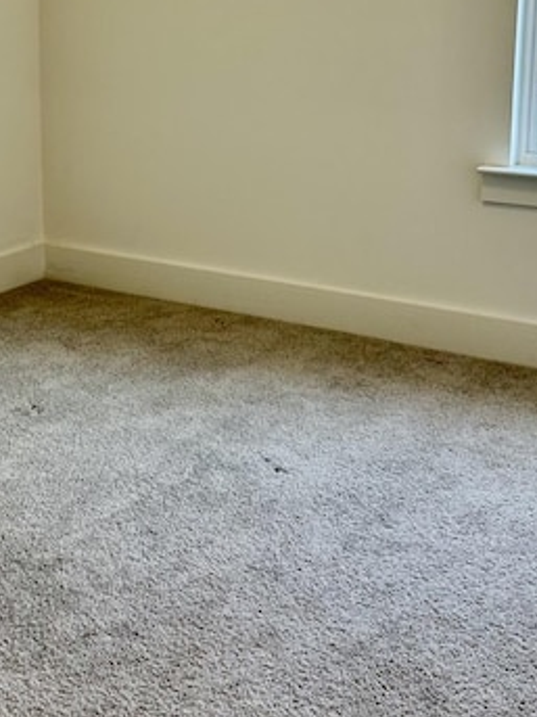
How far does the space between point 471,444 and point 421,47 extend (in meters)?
1.19

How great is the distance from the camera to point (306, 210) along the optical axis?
12.0 feet

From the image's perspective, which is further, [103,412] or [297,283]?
[297,283]

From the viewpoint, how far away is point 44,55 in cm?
398

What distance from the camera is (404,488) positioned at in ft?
8.94

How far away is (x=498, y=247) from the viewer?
341cm

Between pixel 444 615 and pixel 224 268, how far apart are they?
187 cm

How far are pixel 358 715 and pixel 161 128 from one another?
238 cm

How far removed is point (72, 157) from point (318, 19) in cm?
113

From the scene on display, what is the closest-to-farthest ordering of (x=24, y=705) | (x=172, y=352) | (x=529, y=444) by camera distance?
1. (x=24, y=705)
2. (x=529, y=444)
3. (x=172, y=352)

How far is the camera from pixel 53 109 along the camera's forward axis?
404cm

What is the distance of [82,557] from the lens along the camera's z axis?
2.38 metres

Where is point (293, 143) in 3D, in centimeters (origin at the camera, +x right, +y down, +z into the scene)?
(8, -70, 361)

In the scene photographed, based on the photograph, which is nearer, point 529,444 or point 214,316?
point 529,444

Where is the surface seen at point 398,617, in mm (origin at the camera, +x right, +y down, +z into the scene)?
(235, 469, 2232)

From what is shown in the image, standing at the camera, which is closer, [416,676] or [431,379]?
[416,676]

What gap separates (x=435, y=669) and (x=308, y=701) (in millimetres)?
244

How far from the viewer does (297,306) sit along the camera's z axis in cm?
377

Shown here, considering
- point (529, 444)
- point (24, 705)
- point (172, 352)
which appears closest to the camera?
point (24, 705)

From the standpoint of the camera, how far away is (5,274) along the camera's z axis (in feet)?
13.3

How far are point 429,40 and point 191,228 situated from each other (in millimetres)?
1078

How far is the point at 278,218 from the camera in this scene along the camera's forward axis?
12.2ft

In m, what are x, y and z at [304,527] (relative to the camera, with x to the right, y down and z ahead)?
(0.07, 0.35, 2.54)
